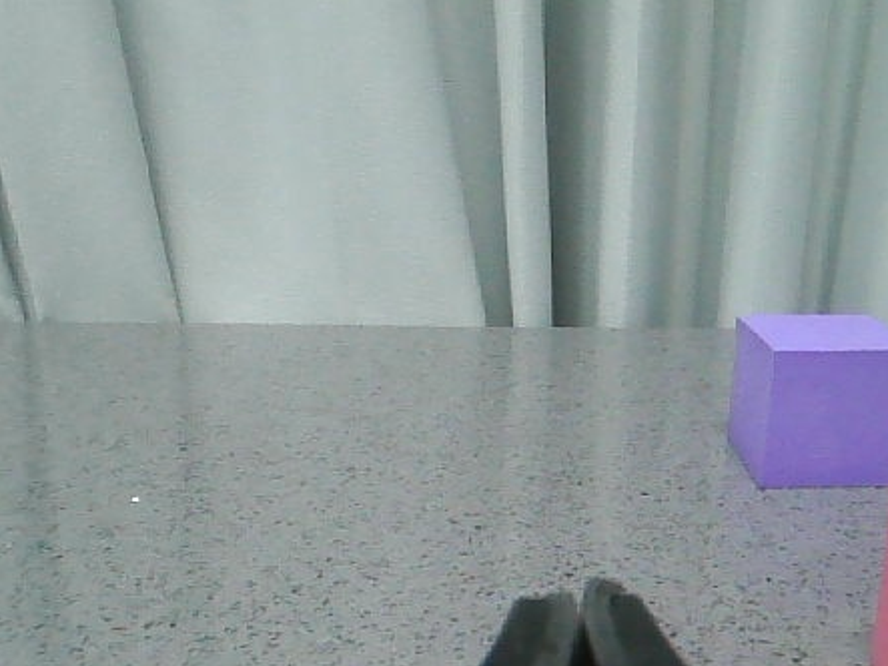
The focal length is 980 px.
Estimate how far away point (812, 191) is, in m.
0.66
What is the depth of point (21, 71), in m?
0.57
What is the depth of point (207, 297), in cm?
64.4
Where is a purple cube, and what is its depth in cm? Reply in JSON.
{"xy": [824, 382], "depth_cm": 39.3}
